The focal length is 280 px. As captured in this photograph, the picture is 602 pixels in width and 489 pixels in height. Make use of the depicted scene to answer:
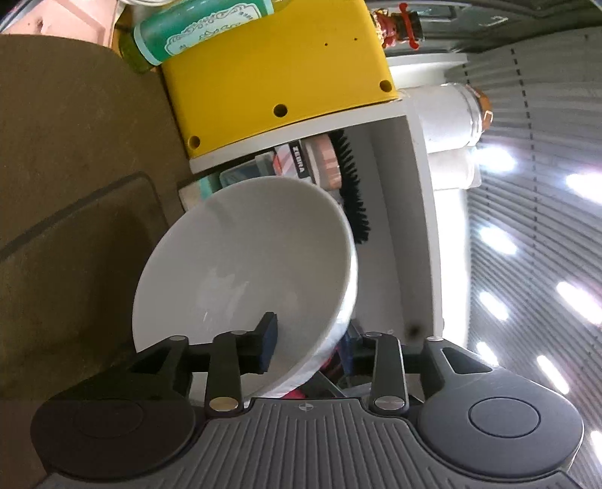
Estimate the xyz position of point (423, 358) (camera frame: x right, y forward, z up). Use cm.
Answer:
(3.9, 8.3, -3.5)

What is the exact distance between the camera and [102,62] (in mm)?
138

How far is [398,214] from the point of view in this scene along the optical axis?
462 mm

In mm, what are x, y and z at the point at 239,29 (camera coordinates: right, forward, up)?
(-69, 217, 231)

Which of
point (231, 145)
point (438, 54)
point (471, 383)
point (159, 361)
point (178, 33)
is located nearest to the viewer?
point (471, 383)

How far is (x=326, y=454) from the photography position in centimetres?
4.4

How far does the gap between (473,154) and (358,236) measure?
240 mm

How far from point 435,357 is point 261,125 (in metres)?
0.27

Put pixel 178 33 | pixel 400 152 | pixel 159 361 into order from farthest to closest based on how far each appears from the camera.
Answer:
pixel 400 152 → pixel 178 33 → pixel 159 361

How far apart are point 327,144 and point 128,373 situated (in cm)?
29.9

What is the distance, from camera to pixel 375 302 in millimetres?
580

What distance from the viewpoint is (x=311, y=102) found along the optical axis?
26.2 cm

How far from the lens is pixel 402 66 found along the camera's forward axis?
86.17 inches

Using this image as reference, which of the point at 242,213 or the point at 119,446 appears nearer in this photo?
the point at 119,446

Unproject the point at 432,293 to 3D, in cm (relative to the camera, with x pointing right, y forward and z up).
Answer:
(19.6, 40.3, -6.2)

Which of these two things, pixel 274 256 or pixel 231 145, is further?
pixel 231 145

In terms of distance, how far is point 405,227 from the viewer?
1.461 feet

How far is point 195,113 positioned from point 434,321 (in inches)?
17.95

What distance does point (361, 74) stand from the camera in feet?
0.83

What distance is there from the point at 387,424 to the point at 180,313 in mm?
142

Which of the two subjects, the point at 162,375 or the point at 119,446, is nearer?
the point at 119,446

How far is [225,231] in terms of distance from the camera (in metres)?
0.17

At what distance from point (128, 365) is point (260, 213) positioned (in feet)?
0.38
